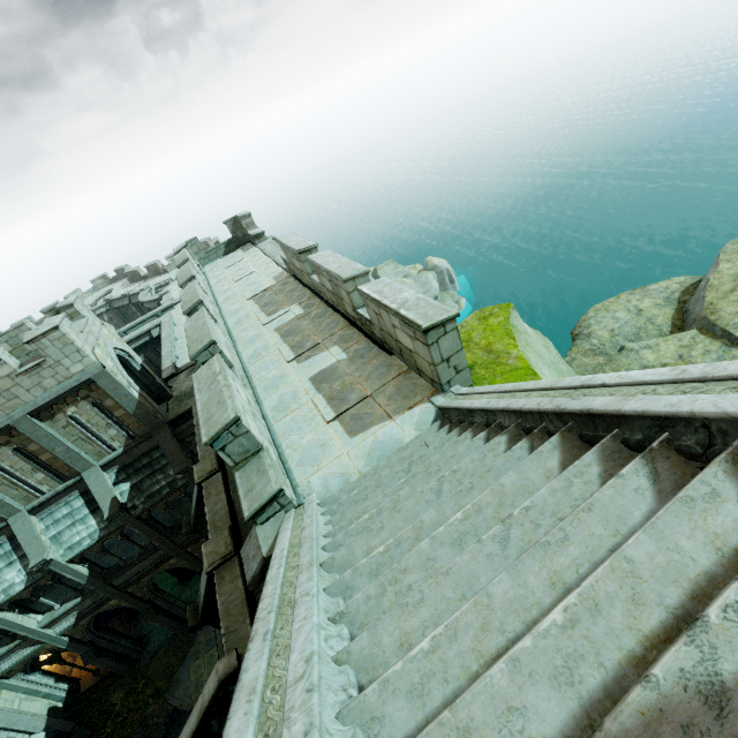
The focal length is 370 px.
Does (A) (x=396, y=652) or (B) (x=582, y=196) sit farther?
(B) (x=582, y=196)

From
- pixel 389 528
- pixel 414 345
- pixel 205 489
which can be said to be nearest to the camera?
pixel 389 528

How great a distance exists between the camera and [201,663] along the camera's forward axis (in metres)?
19.2

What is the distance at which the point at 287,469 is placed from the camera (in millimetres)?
5988

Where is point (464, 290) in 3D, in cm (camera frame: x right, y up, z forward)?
(1301, 1080, 5047)

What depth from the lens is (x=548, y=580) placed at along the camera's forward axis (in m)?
1.76

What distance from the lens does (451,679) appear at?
5.32 feet

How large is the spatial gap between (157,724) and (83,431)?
15.0 metres

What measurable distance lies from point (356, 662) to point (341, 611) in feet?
1.48

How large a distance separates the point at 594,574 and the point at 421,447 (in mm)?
3389

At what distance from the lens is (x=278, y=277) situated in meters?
13.2

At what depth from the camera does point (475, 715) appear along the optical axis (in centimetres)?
134

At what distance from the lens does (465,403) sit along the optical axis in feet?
16.2

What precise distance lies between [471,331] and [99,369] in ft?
46.9

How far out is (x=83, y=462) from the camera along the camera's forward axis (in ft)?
51.3

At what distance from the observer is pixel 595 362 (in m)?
10.8

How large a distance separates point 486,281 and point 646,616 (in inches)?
2316

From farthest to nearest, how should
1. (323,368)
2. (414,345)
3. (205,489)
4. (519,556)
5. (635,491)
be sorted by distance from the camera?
(205,489)
(323,368)
(414,345)
(519,556)
(635,491)

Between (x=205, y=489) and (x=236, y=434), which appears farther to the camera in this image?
(x=205, y=489)

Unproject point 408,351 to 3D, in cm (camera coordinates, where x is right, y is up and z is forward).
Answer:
(68, 30, 628)

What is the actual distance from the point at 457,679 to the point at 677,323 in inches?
538

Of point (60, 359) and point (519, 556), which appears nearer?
point (519, 556)

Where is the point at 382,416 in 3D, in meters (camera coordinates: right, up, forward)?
(0.22, -0.80, 6.20)
